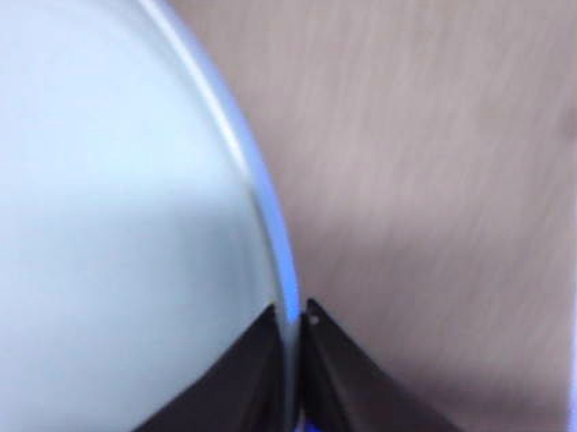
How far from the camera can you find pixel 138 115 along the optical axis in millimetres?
147

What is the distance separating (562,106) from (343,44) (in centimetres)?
10.5

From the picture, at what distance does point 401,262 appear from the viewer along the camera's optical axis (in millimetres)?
261

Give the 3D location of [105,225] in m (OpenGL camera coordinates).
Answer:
(-0.047, -0.002, -0.161)

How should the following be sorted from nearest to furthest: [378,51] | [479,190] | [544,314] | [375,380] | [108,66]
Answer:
[375,380], [108,66], [544,314], [479,190], [378,51]

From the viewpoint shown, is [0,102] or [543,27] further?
[543,27]

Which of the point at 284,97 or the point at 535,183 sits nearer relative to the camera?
the point at 535,183

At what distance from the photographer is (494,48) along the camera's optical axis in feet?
0.867

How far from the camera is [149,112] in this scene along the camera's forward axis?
0.478 ft

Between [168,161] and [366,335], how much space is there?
144mm

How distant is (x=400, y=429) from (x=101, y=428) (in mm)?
119

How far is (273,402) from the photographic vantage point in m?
0.104

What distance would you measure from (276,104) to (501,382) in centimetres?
16.4

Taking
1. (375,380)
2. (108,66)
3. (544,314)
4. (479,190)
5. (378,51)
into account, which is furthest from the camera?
(378,51)

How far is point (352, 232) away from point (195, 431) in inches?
7.81

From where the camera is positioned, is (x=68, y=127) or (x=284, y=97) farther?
(x=284, y=97)

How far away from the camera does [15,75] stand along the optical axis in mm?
162

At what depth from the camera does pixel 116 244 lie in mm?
161

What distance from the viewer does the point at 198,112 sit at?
5.51 inches

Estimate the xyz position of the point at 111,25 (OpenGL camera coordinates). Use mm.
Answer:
(-41, 44, -143)

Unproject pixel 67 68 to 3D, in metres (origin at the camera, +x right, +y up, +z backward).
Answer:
(-0.055, 0.037, -0.153)

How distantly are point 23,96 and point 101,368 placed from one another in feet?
0.250

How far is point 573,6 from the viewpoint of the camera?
25.5 cm
